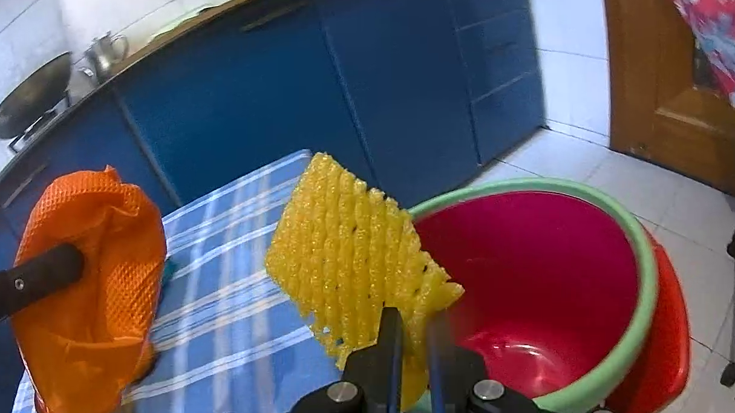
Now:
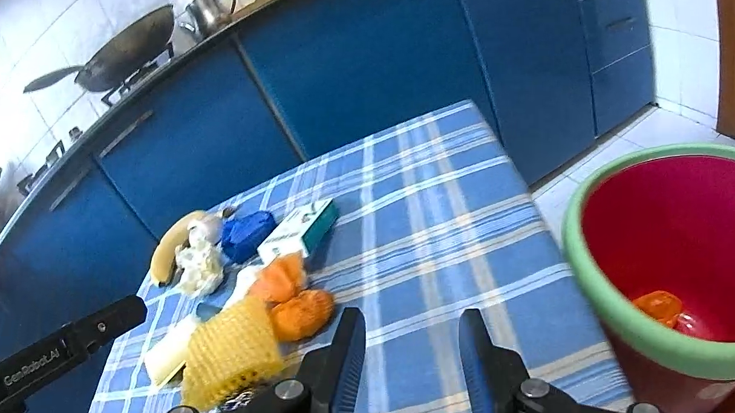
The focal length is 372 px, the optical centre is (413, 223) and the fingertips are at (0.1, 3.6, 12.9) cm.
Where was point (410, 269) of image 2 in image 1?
[213, 321]
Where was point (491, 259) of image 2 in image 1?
[269, 314]
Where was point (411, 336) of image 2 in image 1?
[203, 381]
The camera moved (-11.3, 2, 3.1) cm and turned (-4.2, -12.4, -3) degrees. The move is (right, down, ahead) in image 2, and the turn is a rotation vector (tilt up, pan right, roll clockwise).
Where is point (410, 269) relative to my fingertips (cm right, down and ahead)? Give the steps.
In image 1: (213, 321)
Lens distortion: too large to triangulate
Depth by eye ≈ 29.3 cm
Right of the camera = (x - centre x) * depth / focal length = (410 - 413) * 29.3 / 372 = -0.2 cm
Down from the camera = (y - centre y) * depth / focal length = (269 - 223) * 29.3 / 372 = 3.6 cm
Offset = (right, down, depth) - fingertips = (-0.2, 3.6, 29.3) - (0.1, 3.6, 12.9) = (-0.3, 0.0, 16.4) cm
Would the fingertips close on that exact spot? no
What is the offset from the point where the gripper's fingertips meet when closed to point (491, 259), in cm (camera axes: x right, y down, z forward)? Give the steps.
In image 1: (269, 314)
Lens distortion: too large to triangulate
Depth by eye ≈ 27.0 cm
Right of the camera = (x - centre x) * depth / focal length = (491 - 413) * 27.0 / 372 = 5.7 cm
Down from the camera = (y - centre y) * depth / focal length = (259 - 223) * 27.0 / 372 = 2.6 cm
Offset = (right, down, depth) - fingertips = (5.7, 2.6, 27.0) - (0.1, 3.6, 12.9) = (5.6, -1.0, 14.1) cm
Would the fingertips close on that exact spot? no
